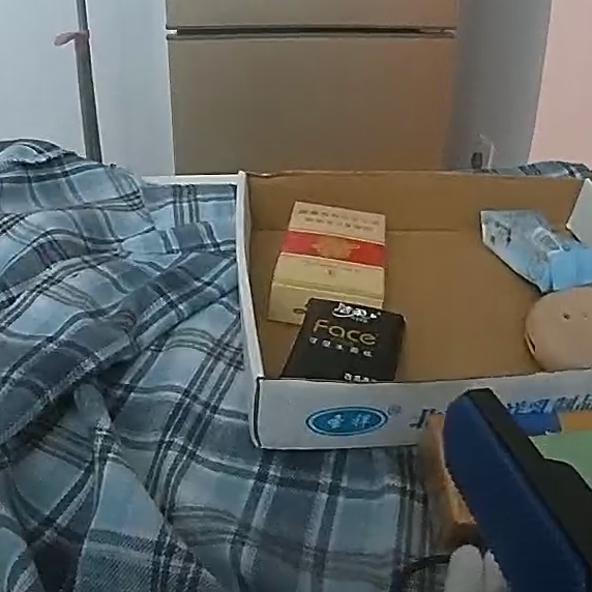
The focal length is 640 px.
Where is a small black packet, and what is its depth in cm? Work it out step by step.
Location: (345, 341)
Edges: (297, 337), (400, 351)
Apparent span = sqrt((400 - 297)^2 + (351 - 337)^2) = 104 px
Physical span: about 4.6 cm
Depth = focal length * physical span / apparent span = 640 * 4.6 / 104 = 28.3 cm
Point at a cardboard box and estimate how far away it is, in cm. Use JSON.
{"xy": [460, 299], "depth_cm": 33.1}
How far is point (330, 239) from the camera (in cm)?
34.2
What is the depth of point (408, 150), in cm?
116.2
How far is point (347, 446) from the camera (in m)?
0.241
